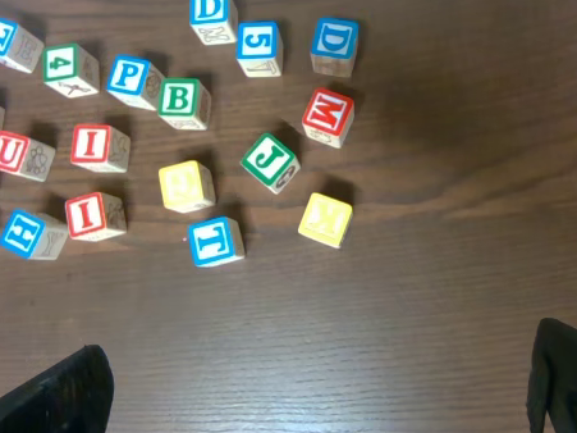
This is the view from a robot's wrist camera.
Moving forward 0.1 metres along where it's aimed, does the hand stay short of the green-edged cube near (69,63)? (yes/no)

yes

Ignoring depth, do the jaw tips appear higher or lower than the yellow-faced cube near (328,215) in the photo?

lower

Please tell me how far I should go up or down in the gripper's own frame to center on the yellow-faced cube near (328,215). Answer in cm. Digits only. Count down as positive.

4.8

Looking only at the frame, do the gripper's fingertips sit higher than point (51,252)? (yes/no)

no

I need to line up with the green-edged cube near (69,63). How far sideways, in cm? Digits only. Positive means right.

-19.2

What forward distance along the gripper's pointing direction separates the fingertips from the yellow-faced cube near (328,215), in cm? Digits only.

19.0

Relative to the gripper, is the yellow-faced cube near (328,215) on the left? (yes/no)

no

